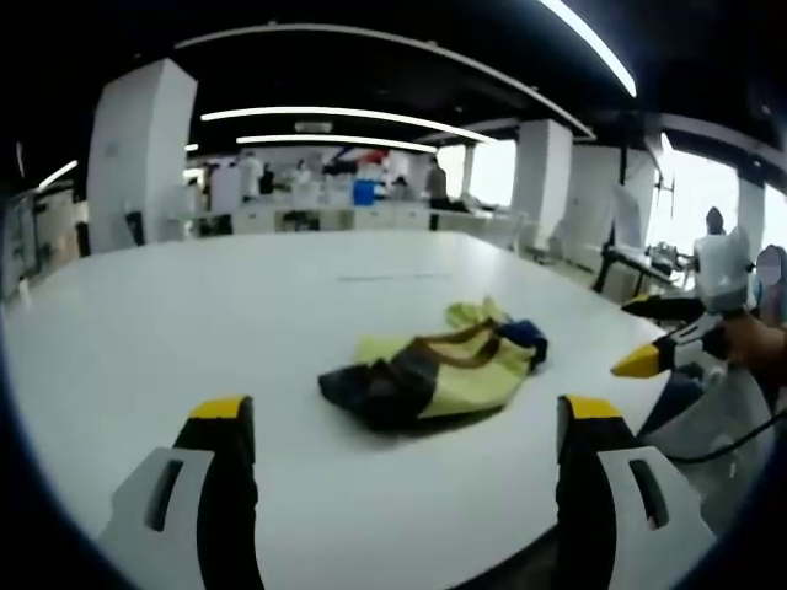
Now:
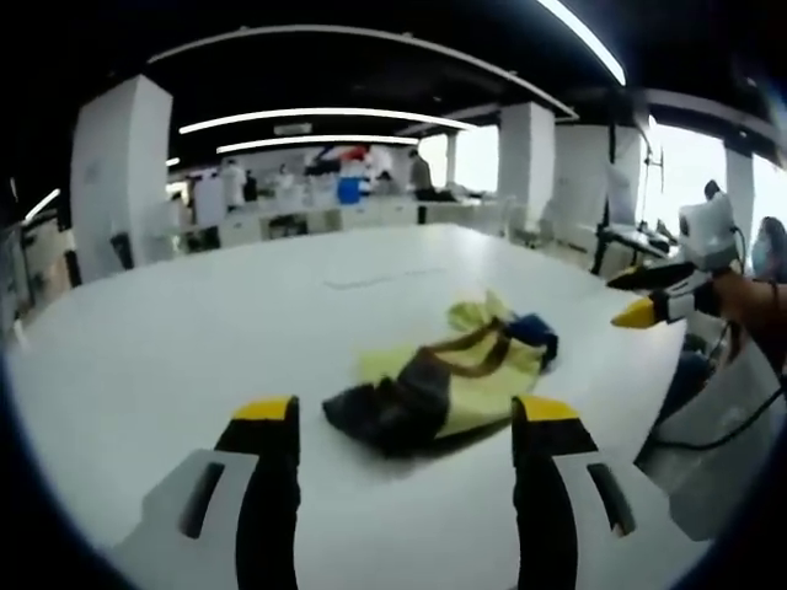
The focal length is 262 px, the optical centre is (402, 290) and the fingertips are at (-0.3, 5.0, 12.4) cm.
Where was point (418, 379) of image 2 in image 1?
[410, 363]
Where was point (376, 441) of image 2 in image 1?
[363, 413]
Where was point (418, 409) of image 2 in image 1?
[407, 388]
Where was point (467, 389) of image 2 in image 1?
[455, 377]
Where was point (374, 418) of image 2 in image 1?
[364, 393]
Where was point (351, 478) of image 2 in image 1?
[339, 446]
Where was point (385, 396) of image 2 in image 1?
[377, 374]
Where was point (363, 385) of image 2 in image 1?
[358, 365]
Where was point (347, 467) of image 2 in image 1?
[336, 436]
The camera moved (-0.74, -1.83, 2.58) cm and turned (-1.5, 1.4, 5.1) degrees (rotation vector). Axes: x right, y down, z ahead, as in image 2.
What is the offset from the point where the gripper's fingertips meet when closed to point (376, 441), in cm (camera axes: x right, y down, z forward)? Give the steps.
Match in image 1: (363, 413)
Lens distortion: too large to triangulate
Depth ≈ 19.5 cm
Right of the camera ≈ -2.2 cm
Down from the camera ≈ 12.9 cm
Offset = (right, down, depth) - fingertips = (-2.2, 12.9, 19.5) - (-0.3, 5.0, 12.4) = (-1.9, 7.9, 7.1) cm
Between the fingers? no
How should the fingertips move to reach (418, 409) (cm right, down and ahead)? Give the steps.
Match in image 1: (407, 388)
Lens distortion: too large to triangulate
Depth ≈ 20.6 cm
Right of the camera ≈ 1.3 cm
Down from the camera ≈ 10.2 cm
Offset = (right, down, depth) - fingertips = (1.3, 10.2, 20.6) - (-0.3, 5.0, 12.4) = (1.6, 5.2, 8.2) cm
Between the fingers? no
